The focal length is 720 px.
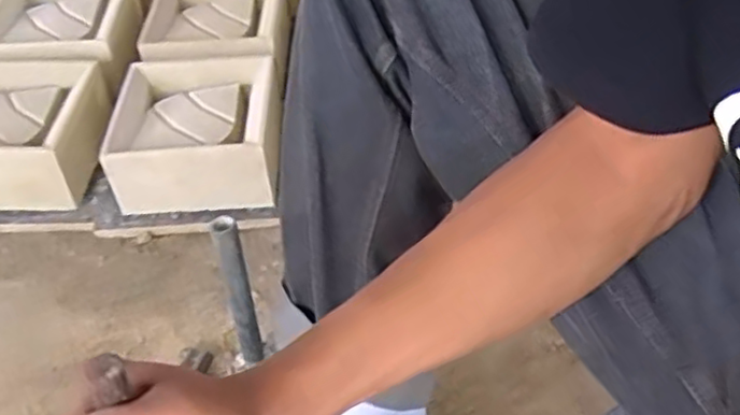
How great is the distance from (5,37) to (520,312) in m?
0.988

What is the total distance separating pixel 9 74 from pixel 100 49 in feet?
0.426

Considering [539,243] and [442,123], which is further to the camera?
[442,123]

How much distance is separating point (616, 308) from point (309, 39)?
0.282 meters

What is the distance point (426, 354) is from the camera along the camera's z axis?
358mm

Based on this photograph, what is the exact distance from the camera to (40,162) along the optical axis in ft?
2.954

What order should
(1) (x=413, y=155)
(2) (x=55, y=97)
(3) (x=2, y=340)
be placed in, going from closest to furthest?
(1) (x=413, y=155) < (3) (x=2, y=340) < (2) (x=55, y=97)

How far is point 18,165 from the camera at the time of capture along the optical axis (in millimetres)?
905

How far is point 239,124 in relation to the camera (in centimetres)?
94.6

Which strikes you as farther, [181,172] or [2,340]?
[181,172]

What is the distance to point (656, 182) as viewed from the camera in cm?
37.3

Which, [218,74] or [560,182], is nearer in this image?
[560,182]

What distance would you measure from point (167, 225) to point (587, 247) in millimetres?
688

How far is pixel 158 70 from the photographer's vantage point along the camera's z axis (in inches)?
39.75

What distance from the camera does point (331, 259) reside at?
552 millimetres

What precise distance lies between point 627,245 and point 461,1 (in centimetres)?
18.7

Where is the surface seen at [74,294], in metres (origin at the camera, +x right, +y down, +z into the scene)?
(-0.355, 0.104, 0.867)

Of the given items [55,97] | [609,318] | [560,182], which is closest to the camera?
[560,182]

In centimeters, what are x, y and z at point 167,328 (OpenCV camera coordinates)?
(-23.1, 13.8, 81.9)

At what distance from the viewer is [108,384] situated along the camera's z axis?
27.0cm

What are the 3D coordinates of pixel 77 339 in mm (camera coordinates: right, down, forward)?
(-333, 150, 821)

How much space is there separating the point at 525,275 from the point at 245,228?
622mm

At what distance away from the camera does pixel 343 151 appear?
20.44 inches
